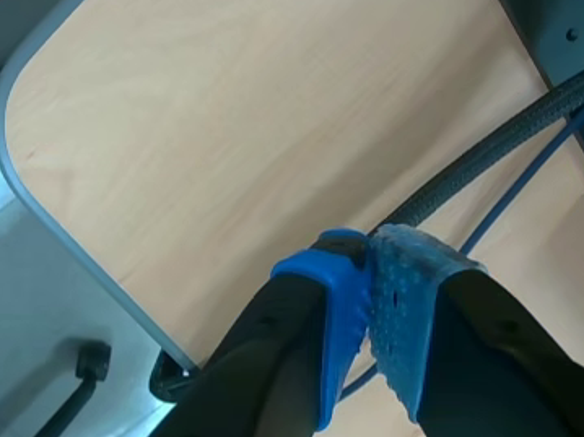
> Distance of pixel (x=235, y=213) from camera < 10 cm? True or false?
False.
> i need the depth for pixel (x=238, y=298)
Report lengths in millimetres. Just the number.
341
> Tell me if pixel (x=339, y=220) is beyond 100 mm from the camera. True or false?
True.
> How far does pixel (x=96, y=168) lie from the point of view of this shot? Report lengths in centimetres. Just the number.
31.2
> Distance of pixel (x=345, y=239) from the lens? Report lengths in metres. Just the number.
0.124
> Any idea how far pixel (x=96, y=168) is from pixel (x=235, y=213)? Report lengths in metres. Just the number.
0.070
